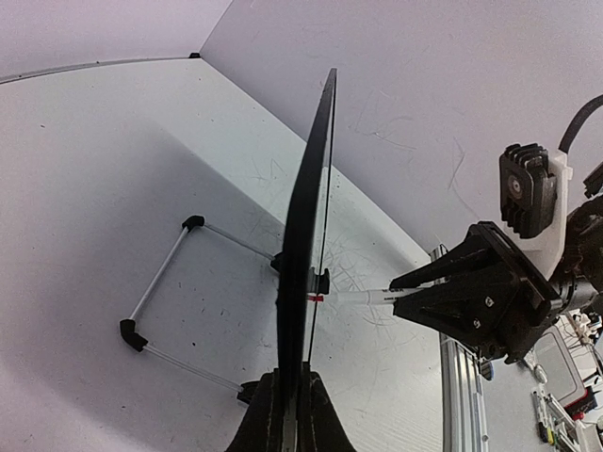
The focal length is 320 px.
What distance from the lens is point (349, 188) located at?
0.655 m

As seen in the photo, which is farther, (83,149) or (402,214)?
(402,214)

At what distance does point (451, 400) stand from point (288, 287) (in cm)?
45.8

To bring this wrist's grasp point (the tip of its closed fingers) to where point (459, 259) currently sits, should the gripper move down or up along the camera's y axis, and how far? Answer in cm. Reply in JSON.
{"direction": "up", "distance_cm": 2.5}

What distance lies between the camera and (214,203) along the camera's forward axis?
0.367m

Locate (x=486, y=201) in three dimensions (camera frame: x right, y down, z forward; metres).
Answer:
(0.437, -0.042, 0.635)

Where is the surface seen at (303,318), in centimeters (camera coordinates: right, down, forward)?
(0.2, 2.2, 6.8)

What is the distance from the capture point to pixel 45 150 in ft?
0.837

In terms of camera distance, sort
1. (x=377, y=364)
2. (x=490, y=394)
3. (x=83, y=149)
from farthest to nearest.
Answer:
(x=490, y=394), (x=377, y=364), (x=83, y=149)

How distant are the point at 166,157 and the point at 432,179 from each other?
544 mm

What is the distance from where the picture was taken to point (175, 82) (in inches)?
20.19

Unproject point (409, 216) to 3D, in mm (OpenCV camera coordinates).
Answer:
(265, -10, 703)

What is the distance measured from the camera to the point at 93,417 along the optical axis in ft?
0.495

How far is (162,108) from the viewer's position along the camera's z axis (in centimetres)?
43.2

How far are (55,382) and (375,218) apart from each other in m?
0.593

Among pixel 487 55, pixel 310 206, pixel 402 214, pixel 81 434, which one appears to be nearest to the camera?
pixel 310 206

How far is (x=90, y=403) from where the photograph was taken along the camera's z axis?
15.6 centimetres

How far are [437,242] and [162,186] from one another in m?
0.619

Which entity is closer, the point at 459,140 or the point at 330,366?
the point at 330,366

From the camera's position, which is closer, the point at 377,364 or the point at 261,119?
the point at 377,364

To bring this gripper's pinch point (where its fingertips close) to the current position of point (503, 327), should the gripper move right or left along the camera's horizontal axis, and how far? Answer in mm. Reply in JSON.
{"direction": "right", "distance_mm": 147}

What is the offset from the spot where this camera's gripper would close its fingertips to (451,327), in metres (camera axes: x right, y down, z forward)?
(0.109, 0.022, 0.102)

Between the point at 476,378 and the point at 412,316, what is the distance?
0.396 meters

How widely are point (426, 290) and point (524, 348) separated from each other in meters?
0.090

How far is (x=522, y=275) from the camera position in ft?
0.569

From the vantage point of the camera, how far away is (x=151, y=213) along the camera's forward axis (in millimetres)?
299

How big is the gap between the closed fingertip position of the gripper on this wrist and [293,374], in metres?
0.023
